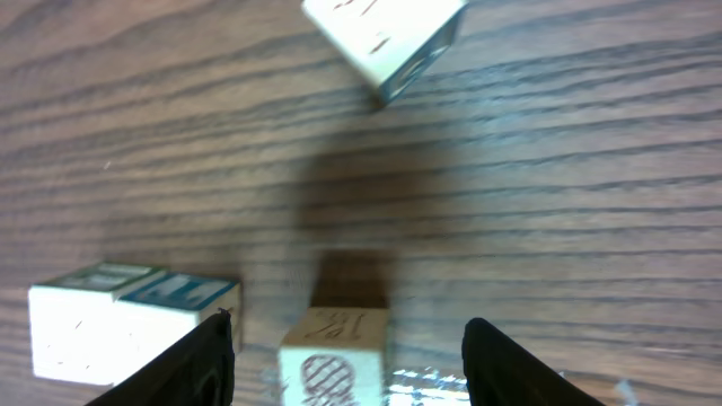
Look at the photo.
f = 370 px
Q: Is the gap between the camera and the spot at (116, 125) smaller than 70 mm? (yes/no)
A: no
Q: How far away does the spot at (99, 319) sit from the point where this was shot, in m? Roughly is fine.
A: 0.11
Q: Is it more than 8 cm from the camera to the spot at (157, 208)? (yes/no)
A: yes
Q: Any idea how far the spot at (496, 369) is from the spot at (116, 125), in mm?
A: 151
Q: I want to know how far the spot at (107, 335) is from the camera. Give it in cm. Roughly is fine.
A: 11
